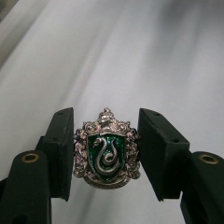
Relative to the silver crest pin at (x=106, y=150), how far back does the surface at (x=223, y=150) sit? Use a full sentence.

The surface at (x=223, y=150) is farther from the camera than the silver crest pin at (x=106, y=150) by 8.4 cm.

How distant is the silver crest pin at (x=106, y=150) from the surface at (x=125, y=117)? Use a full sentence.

A straight line from the surface at (x=125, y=117) to the silver crest pin at (x=106, y=150) would be 8.1 cm long.

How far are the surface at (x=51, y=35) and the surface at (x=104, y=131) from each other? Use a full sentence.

The straight-line distance between the surface at (x=51, y=35) and the surface at (x=104, y=131) is 13.7 cm.

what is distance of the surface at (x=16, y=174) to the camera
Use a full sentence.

Seen from the camera, the surface at (x=16, y=174) lies at a depth of 5.7 cm.

